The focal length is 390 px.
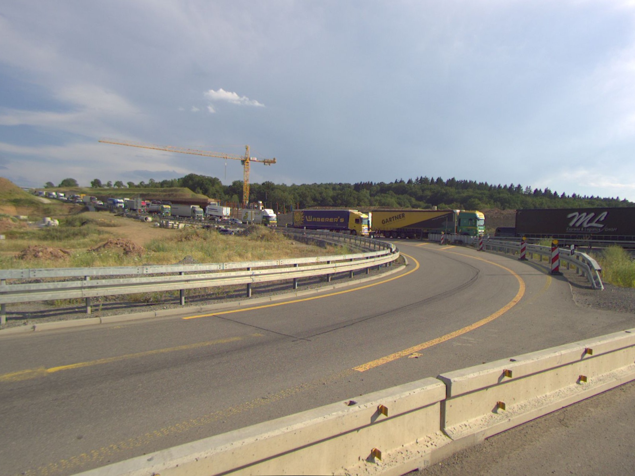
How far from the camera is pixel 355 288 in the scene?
11687mm

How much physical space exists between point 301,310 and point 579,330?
4.92 m

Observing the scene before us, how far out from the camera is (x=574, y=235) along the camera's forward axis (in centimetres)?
3922

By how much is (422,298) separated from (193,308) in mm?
5565

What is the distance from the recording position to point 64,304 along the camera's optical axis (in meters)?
8.49

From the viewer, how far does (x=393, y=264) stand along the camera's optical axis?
1993 centimetres

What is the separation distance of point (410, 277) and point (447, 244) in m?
27.4

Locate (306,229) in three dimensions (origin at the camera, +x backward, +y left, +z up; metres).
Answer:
(-60.75, 1.71, 1.32)

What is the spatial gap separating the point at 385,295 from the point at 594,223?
1593 inches

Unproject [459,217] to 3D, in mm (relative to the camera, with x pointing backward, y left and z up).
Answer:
(-51108, -18246, 2573)

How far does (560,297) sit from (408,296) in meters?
3.88

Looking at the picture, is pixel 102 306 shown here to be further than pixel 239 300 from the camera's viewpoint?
No

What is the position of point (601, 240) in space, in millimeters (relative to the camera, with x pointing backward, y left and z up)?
(-38669, -27205, -229)

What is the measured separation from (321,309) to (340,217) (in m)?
57.5

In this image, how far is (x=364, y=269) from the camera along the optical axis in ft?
56.9

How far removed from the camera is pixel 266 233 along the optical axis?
49.0 metres

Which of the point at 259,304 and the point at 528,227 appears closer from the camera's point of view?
the point at 259,304

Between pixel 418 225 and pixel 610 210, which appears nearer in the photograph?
pixel 610 210

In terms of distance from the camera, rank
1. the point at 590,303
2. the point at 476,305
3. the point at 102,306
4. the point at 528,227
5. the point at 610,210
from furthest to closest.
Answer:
the point at 528,227 > the point at 610,210 > the point at 590,303 > the point at 476,305 > the point at 102,306

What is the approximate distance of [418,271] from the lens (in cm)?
1737

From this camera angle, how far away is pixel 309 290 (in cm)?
1116

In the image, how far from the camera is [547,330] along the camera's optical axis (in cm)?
664

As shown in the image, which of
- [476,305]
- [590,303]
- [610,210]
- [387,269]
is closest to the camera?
[476,305]
